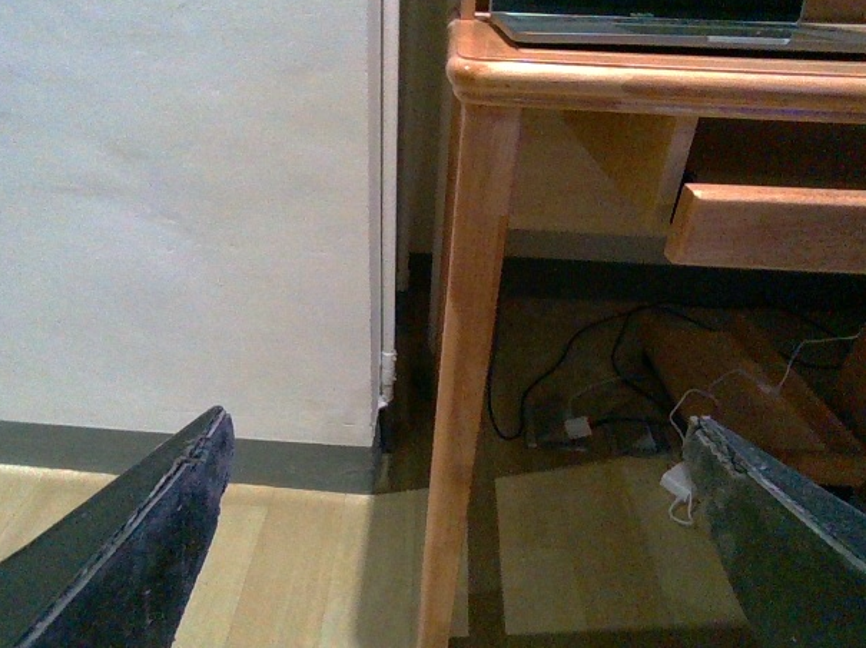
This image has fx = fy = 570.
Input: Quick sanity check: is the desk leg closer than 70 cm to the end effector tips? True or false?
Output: true
